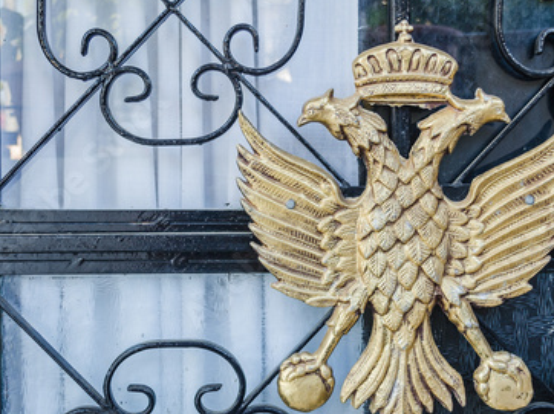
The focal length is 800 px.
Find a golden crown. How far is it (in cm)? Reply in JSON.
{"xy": [404, 72], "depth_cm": 79.0}
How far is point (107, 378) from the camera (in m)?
0.872
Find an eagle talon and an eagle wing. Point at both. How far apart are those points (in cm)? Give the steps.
Eagle talon: pixel (305, 382), depth ≈ 80.8 cm
Eagle wing: pixel (299, 222), depth ≈ 81.4 cm
Offset in the image plane ≈ 16.2 cm
Depth offset = 81.4 - 80.8 = 0.6 cm
Straight-line distance = √(offset in the image plane² + depth offset²) = √(16.2² + 0.6²) = 16.2 cm
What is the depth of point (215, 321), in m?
0.911
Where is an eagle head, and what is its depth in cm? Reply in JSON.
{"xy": [331, 113], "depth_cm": 79.2}
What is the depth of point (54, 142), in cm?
90.1
